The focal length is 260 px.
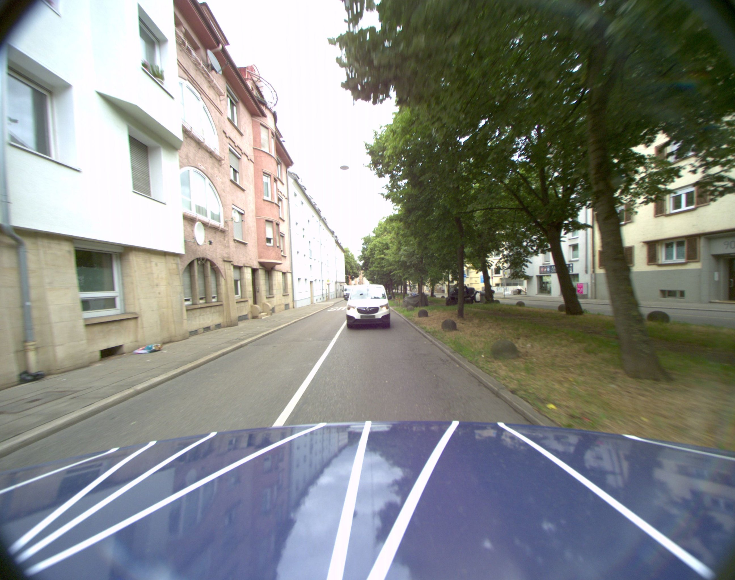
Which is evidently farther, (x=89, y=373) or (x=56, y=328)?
(x=89, y=373)

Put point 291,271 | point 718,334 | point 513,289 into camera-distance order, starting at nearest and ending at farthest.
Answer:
point 718,334 → point 291,271 → point 513,289

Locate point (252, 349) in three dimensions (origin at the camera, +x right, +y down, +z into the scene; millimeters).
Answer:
(-3712, 1821, 8227)

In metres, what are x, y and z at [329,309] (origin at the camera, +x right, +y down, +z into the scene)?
(-3.70, 1.56, 24.38)

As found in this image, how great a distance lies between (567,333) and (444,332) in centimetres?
336

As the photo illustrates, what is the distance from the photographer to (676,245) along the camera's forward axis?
15.6 m

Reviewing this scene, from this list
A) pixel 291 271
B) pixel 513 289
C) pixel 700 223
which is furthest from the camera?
pixel 513 289

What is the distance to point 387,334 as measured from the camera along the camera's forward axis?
9.64 meters

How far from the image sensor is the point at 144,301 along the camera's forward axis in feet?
24.4

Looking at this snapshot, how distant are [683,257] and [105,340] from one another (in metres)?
26.5

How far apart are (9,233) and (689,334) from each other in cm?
1515

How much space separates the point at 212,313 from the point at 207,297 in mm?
739

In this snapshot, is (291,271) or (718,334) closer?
(718,334)

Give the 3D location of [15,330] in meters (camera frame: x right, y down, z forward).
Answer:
(-6.60, 0.70, 4.82)

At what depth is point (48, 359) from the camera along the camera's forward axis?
518 cm

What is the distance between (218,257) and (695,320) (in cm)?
1943

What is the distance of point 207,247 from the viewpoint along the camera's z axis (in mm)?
10695

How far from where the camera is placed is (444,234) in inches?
322

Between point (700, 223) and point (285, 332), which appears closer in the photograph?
point (285, 332)

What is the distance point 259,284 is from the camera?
56.4 feet

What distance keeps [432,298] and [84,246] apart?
2704cm

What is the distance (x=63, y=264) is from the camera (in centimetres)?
554

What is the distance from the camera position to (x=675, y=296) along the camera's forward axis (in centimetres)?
1579
